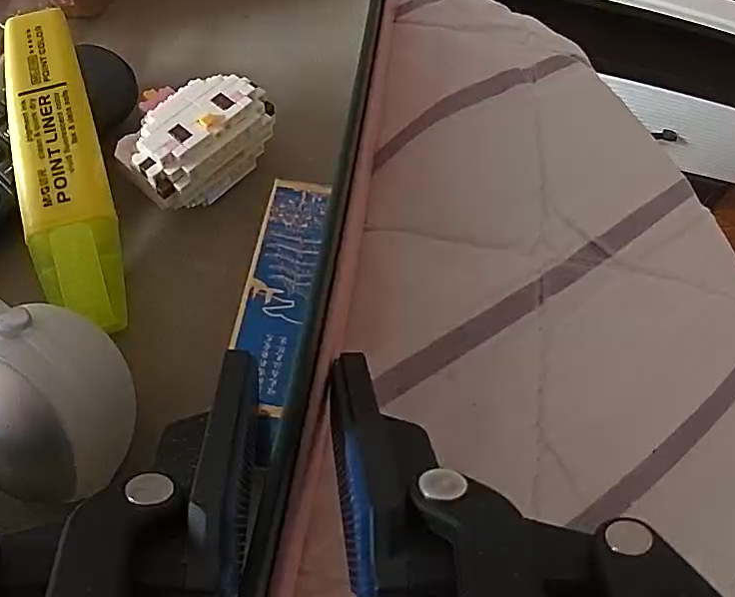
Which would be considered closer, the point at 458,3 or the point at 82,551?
the point at 82,551

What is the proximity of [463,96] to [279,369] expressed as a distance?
0.386ft

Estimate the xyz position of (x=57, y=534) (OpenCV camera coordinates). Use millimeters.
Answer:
(-39, 33, 70)

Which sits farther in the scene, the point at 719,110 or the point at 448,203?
the point at 719,110

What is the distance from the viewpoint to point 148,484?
7.7cm

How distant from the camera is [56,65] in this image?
15.0 centimetres

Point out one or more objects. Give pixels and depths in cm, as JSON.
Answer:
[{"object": "yellow highlighter", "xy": [67, 165], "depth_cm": 14.5}]

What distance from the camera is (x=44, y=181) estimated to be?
14.3 centimetres

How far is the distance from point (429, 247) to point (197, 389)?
2.93 inches

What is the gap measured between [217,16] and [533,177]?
0.438 feet

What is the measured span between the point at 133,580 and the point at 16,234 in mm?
134

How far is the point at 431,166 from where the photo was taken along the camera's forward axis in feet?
0.610

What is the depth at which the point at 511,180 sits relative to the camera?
0.607ft

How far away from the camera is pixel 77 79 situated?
0.502 ft

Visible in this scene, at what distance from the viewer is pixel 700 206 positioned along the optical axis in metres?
0.187

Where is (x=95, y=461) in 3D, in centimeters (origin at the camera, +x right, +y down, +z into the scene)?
(-5.3, 3.4, 11.3)

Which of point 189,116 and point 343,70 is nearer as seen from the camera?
point 189,116

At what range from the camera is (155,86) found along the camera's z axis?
0.642ft
